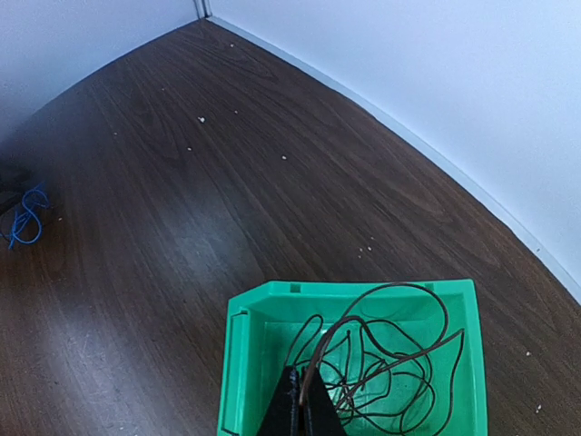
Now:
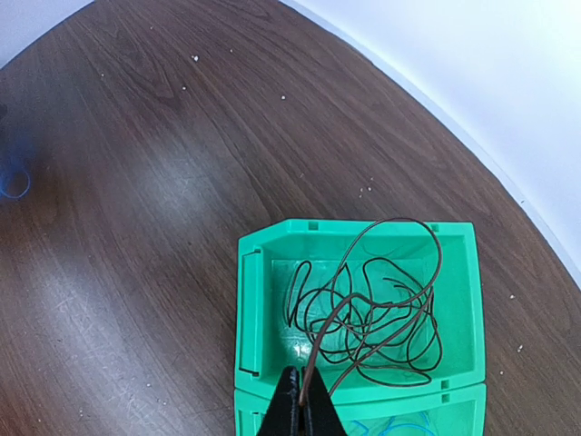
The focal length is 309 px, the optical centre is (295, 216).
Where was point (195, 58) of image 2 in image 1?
[201, 119]
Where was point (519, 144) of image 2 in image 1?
[529, 189]
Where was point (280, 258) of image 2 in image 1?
[274, 320]
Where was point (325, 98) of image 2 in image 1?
[326, 157]
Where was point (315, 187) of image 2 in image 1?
[312, 248]
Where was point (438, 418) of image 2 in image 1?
out of view
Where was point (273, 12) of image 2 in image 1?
[278, 72]
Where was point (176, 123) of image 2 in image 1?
[180, 183]
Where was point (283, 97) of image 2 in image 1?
[284, 157]
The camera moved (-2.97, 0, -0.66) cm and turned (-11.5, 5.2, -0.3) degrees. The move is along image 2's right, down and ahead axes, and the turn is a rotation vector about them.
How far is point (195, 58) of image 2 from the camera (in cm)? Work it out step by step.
In image 1: (201, 119)
Lens distortion: too large to triangulate
Estimated depth ≈ 35.6 cm
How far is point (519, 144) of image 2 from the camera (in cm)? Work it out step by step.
In image 1: (529, 189)
Lens distortion: too large to triangulate
Estimated depth ≈ 28.8 cm
